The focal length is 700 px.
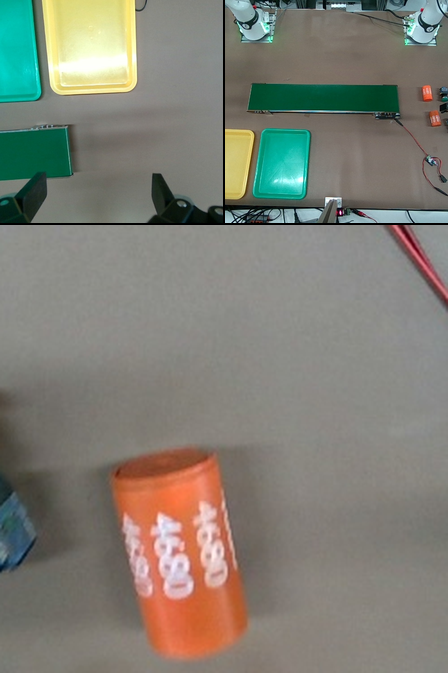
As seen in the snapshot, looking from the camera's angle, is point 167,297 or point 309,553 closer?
point 167,297

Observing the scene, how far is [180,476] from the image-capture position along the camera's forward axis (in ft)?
0.904

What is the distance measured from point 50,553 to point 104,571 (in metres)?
0.027

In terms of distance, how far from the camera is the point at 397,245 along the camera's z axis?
29.4 cm

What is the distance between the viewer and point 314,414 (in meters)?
0.310

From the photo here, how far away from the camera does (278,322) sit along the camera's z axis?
300 millimetres

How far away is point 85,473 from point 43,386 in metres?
0.043

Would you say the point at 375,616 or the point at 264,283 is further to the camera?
the point at 375,616

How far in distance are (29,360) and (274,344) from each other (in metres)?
0.108

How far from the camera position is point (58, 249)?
290mm

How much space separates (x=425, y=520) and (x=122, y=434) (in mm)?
143

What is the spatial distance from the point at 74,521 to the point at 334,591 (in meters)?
0.126

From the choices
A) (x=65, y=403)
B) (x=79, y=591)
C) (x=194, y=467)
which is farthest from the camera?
(x=79, y=591)

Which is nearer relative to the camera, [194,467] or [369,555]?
[194,467]

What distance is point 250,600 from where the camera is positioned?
0.330 metres

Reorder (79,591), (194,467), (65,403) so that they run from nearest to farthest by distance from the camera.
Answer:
(194,467)
(65,403)
(79,591)

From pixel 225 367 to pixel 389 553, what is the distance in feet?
0.378

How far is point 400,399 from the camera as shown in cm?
30.9

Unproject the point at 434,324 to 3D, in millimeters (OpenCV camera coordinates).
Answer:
(89, -53, 302)

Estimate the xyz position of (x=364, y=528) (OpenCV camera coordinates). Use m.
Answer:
(0.064, 0.037, 0.323)

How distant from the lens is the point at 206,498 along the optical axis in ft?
0.923

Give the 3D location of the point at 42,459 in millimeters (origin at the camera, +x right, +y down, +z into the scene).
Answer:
(-83, 5, 313)

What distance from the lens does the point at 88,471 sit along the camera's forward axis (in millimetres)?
315
